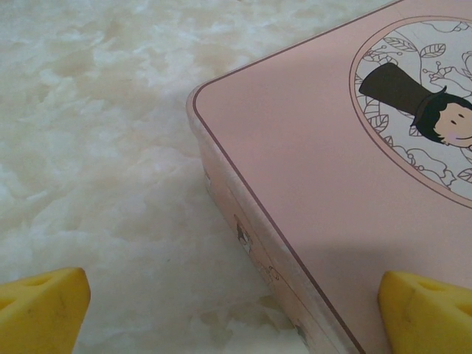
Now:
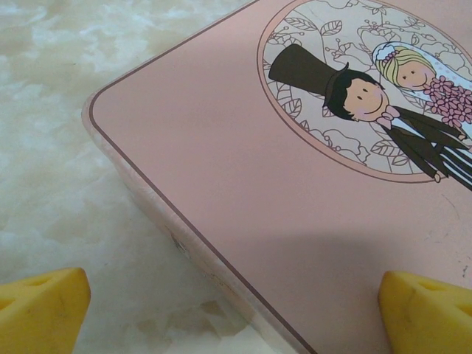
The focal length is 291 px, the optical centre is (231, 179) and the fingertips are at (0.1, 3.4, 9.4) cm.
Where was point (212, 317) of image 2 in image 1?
[269, 311]
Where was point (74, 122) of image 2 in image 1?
[133, 131]
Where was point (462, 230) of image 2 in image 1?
out of view
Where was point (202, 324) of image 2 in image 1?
[260, 317]
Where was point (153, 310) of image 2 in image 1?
[214, 303]
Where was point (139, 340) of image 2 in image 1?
[202, 331]
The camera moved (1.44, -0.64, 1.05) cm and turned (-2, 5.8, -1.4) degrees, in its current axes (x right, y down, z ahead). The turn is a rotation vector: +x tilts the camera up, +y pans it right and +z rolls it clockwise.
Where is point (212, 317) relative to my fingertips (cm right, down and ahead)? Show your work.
Match in image 1: (269, 311)
Lens distortion: small
Without the rotation = (269, 311) rotated by (2, -5.8, 1.4) degrees = (236, 299)
Disparity in x = 236 - 212 = 24 px
Pixels from centre = 236 - 231 = 5 px
Depth = (focal length × move right - pixels from centre × move ahead) / disparity = (291 × 1.44 - 5 × 1.05) / 24 = (419.04 - 5.25) / 24 = 413.79 / 24 = 17.2 cm
Right of the camera = (x - centre x) × depth / focal length = (212 - 231) × 17.2 / 291 = -1.1 cm
Down from the camera = (y - centre y) × depth / focal length = (317 - 179) × 17.2 / 291 = 8.2 cm
From the fingertips = (right, down, depth) - fingertips = (-1.1, 8.2, 17.2) - (0.1, 3.4, 9.4) = (-1.2, 4.8, 7.8) cm
Between the fingers? no
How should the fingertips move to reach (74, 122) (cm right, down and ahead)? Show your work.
Match in image 1: (133, 131)
Lens distortion: small, but the parallax is too slight for a reliable depth
Depth ≈ 21.2 cm
Right of the camera ≈ -11.6 cm
Down from the camera ≈ -4.2 cm
From the fingertips = (right, down, depth) - fingertips = (-11.6, -4.2, 21.2) - (0.1, 3.4, 9.4) = (-11.7, -7.6, 11.8) cm
Between the fingers? no
